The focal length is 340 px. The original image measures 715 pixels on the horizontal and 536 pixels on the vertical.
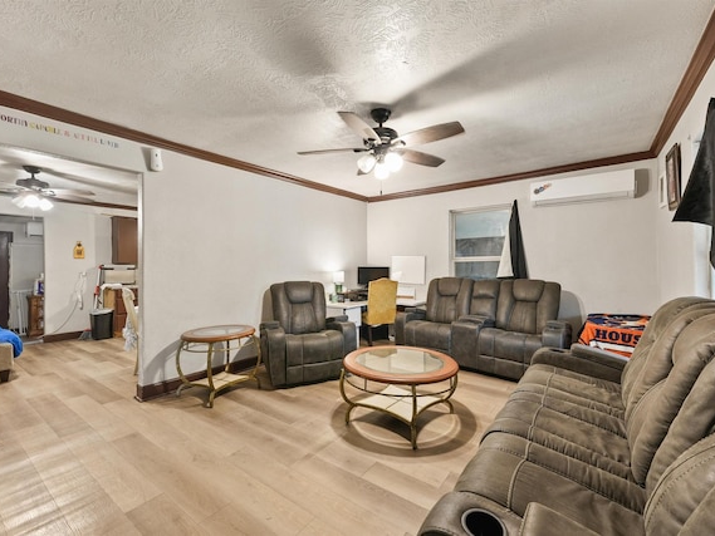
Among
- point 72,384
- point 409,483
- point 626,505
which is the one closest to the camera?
point 626,505

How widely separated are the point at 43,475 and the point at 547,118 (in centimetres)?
429

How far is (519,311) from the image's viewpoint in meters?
3.92

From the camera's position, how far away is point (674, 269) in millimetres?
2855

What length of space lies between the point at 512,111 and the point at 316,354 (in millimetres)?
2802

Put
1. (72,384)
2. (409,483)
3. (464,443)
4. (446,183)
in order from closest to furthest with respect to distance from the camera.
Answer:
1. (409,483)
2. (464,443)
3. (72,384)
4. (446,183)

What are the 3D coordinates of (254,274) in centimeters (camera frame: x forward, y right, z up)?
(411, -124, -8)

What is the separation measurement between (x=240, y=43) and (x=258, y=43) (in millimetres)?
96

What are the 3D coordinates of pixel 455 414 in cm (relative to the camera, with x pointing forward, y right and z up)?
(275, 80, -120)

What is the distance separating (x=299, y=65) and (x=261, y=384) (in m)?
2.88

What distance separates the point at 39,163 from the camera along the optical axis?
373cm

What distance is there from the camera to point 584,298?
3.93 meters

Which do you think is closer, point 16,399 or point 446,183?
point 16,399

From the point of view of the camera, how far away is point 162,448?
2.32 meters

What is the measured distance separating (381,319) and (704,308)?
3.30 metres

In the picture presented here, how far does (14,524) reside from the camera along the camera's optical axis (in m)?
1.69

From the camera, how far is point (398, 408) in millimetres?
2555

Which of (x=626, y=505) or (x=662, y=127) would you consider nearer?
(x=626, y=505)

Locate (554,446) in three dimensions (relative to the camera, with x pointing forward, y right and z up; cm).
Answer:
(136, 80, -73)

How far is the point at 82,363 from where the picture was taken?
14.2ft

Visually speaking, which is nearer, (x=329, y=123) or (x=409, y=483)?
(x=409, y=483)

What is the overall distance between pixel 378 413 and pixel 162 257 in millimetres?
2460

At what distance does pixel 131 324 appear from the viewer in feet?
13.1
